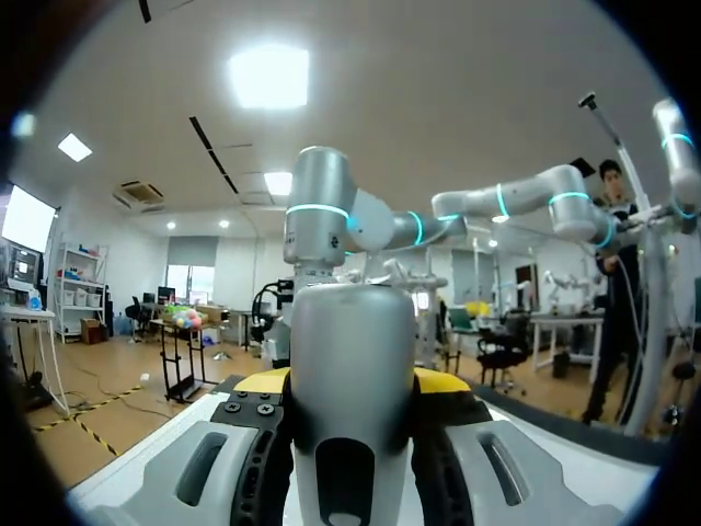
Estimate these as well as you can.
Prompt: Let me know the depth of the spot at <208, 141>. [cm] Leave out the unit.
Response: 188.4

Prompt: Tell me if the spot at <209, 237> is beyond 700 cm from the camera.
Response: No.

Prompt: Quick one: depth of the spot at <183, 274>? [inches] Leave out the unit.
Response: 162.8

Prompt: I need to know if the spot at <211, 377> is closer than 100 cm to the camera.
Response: No.

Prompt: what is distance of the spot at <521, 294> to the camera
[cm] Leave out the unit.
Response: 433.4

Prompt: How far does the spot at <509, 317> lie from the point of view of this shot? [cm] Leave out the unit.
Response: 234.5

